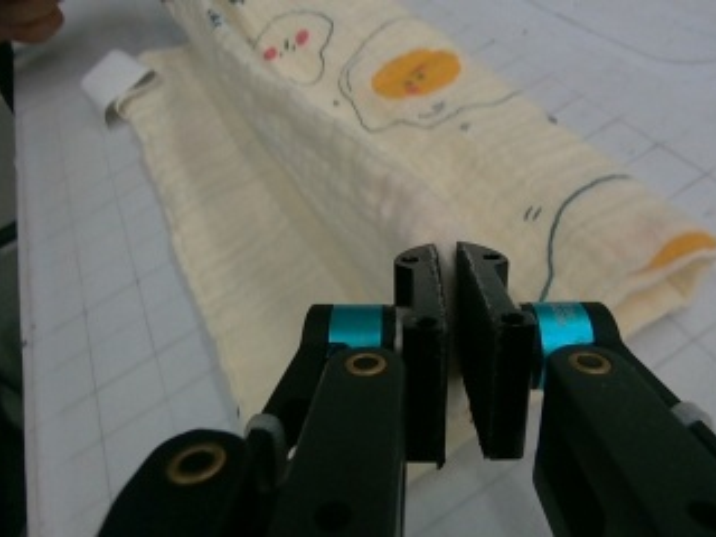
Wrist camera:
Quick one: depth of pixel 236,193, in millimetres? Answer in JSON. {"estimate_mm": 212}
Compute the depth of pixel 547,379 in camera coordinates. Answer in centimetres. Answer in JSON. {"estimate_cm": 6.9}
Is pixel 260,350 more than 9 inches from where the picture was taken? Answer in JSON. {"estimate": false}
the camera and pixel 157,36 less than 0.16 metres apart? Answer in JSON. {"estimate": false}
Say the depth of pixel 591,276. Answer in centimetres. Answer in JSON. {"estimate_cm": 13.2}
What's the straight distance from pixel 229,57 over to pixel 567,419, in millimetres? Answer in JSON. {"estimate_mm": 230}
